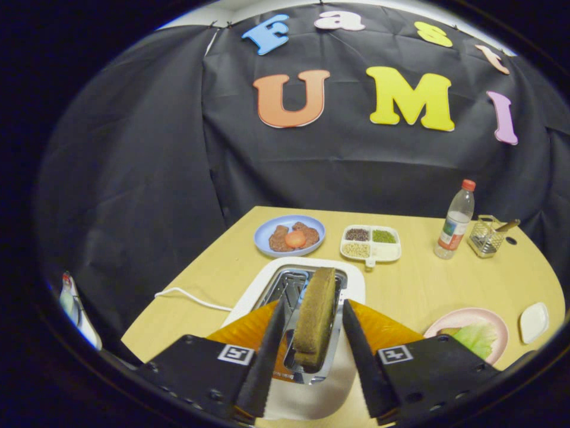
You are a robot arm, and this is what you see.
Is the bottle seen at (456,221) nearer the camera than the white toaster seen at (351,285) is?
no
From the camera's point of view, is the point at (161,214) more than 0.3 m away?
yes
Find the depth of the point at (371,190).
The distance between the lens and the point at (371,190) is 70.0 cm.
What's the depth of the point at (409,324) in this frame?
The range from the camera to the point at (409,324) is 21.7 cm.
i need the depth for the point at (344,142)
From the viewpoint of this photo, the point at (344,142) is 66.0 cm away.
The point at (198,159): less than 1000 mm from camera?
yes
